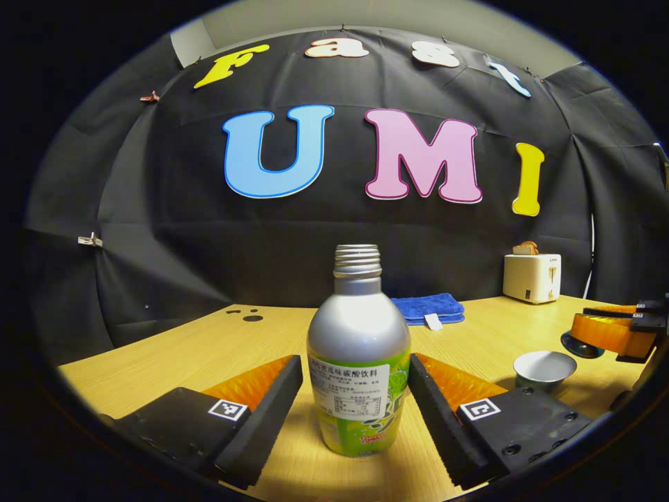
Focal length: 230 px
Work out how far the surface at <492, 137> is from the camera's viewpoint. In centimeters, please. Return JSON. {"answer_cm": 48.7}
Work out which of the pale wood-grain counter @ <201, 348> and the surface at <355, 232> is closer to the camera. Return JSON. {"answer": "pale wood-grain counter @ <201, 348>"}
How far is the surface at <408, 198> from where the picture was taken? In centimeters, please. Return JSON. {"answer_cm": 54.0}
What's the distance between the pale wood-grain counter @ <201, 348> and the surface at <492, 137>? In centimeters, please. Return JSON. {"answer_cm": 99.6}
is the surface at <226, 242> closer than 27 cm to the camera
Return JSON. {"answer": false}
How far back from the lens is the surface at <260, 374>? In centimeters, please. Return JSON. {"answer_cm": 11.2}
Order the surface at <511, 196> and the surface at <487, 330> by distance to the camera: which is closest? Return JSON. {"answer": "surface at <487, 330>"}
